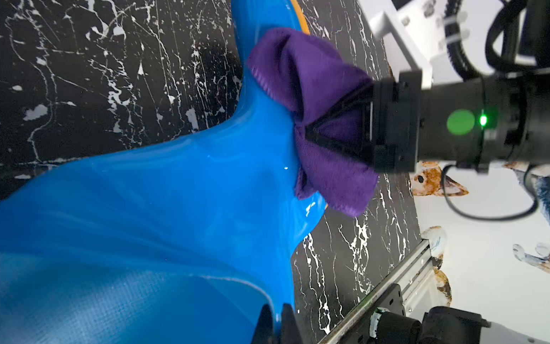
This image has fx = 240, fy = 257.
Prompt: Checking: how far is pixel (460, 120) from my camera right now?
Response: 6.3 inches

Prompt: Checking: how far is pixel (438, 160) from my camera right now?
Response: 7.0 inches

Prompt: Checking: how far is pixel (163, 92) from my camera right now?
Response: 9.0 inches

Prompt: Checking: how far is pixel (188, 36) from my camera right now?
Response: 10.0 inches

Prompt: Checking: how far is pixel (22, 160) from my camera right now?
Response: 6.4 inches

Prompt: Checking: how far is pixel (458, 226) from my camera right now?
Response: 21.4 inches

